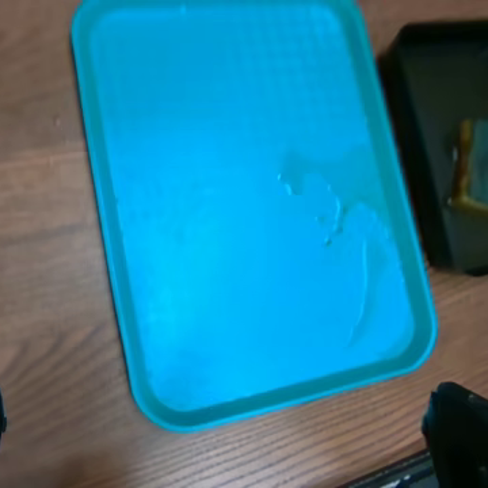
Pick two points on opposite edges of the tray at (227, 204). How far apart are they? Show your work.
Real size ~ 30.6 cm
Edge pixels: (99, 224), (398, 163)
Size in the image = sqrt((398 - 99)**2 + (224 - 163)**2) = 305 px
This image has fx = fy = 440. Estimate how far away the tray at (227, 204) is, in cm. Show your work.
Depth = focal length * real size / size in the image = 440 * 30.6 / 305 = 44.1 cm
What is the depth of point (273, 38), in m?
0.46
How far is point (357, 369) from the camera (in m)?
0.42
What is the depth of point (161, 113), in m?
0.42
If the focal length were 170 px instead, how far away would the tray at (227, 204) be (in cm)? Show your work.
Depth = focal length * real size / size in the image = 170 * 30.6 / 305 = 17.1 cm
